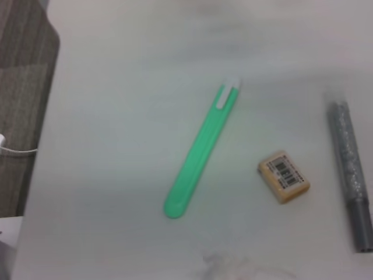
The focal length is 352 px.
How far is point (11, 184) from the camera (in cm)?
108.0
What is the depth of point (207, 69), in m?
0.320
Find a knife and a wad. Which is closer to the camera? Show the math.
Knife: at (201, 154), depth ~ 26.6 cm
Wad: at (234, 266), depth ~ 23.1 cm
Compare the depths: 23.1 < 26.6
Closer: wad
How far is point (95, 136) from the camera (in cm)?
29.6
